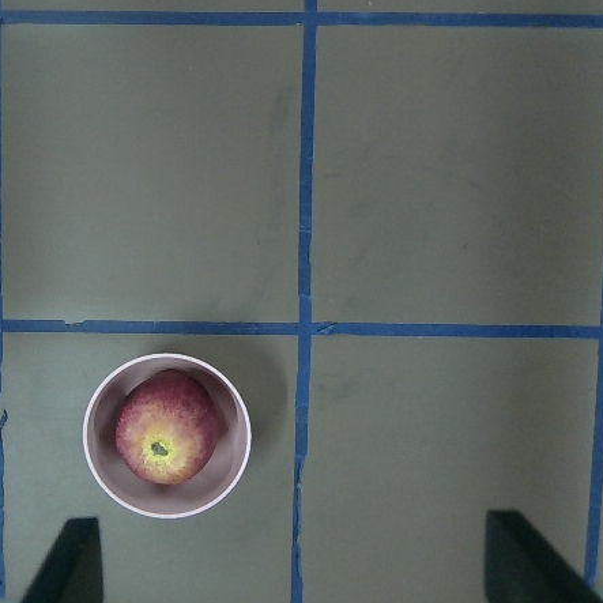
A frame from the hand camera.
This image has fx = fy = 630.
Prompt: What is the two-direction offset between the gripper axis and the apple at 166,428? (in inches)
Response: Move 2.6 in left and 2.2 in down.

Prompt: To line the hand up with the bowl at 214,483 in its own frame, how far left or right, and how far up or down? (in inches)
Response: Move 1.4 in left and 4.4 in down.

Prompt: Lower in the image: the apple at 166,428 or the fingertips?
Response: In the image, the fingertips appear lower than the apple at 166,428.

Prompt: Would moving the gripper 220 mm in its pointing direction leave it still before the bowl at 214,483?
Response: Yep

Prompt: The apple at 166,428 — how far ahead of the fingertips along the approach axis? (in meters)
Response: About 0.268 m along the axis.

